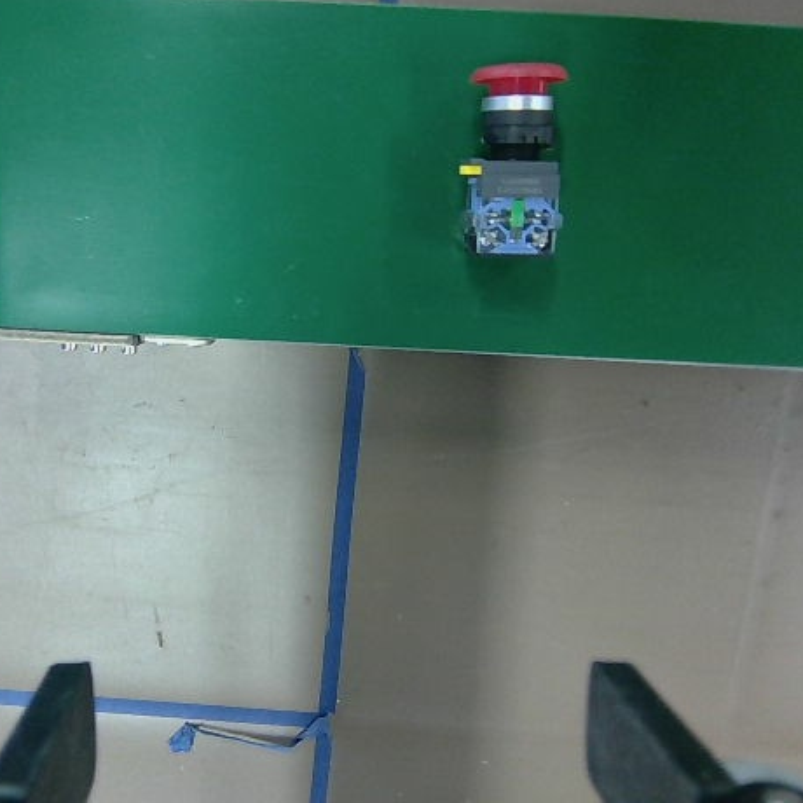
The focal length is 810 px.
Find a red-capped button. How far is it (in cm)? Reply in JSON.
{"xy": [508, 79], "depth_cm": 34.5}
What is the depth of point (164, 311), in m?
0.377
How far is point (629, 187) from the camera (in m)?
0.366
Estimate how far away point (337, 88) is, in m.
0.361
